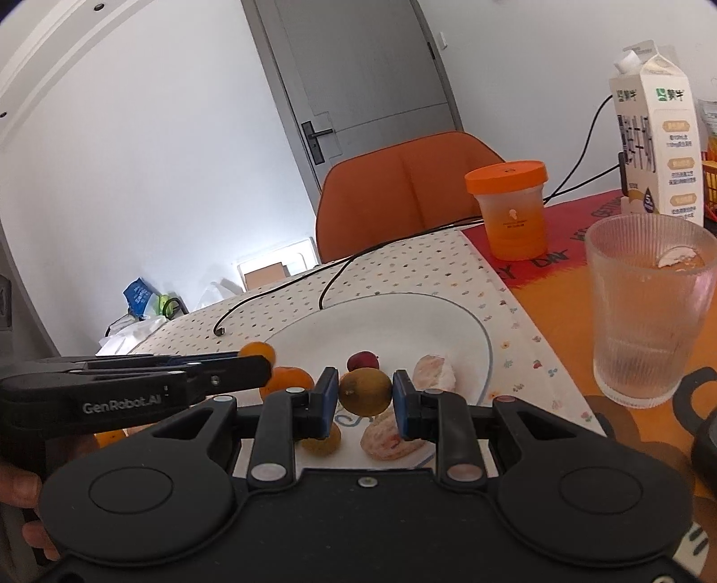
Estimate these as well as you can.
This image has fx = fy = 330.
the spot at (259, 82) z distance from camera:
143 cm
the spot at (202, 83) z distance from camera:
139 cm
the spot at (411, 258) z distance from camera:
48 cm
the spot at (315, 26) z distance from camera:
131 cm
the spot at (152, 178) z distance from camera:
158 cm
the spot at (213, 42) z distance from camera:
130 cm
